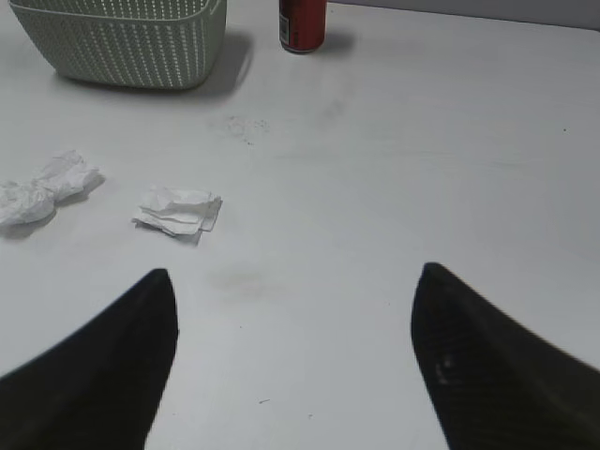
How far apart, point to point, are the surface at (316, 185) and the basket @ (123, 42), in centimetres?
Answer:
Estimated: 19.2 cm.
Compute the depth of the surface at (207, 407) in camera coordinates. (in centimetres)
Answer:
Depth: 25.8 cm.
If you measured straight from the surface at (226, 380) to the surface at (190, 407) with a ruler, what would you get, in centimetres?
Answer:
Best guess: 2.3 cm.
